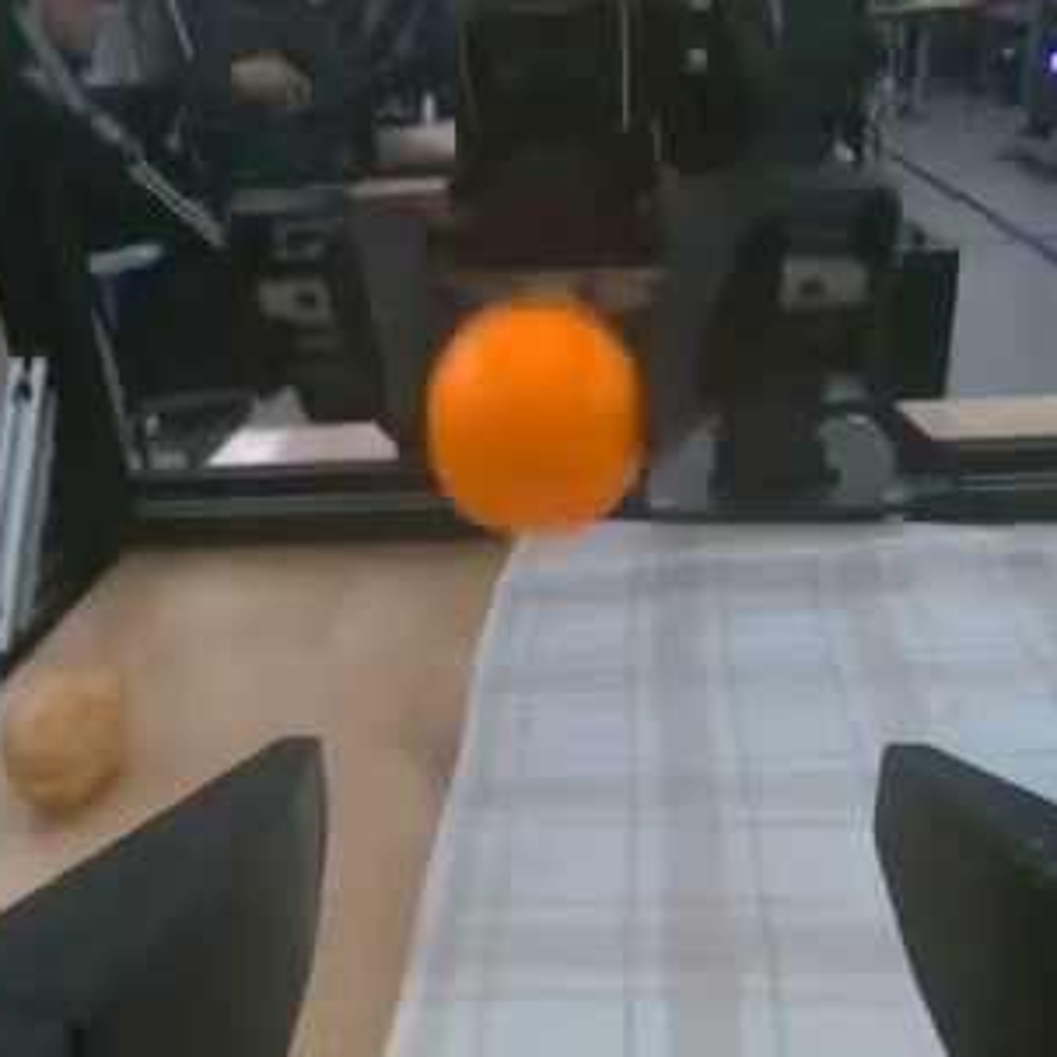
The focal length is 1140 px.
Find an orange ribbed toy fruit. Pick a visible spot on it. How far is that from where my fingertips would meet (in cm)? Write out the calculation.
Where the fingertips would meet: pixel (615, 808), depth ≈ 10.9 cm
Orange ribbed toy fruit: pixel (530, 393), depth ≈ 25.4 cm
Ahead = object depth - fingertip depth = 25.4 - 10.9 = 14.5 cm
Right of the fingertips ≈ -0.5 cm
Down from the fingertips ≈ -6.8 cm
Distance = √(ahead² + right² + down²) = √(14.5² + (-0.5)² + (-6.8)²) = 16.0 cm
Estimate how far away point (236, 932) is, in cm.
7.8
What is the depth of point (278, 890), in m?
0.09
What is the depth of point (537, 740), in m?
0.43
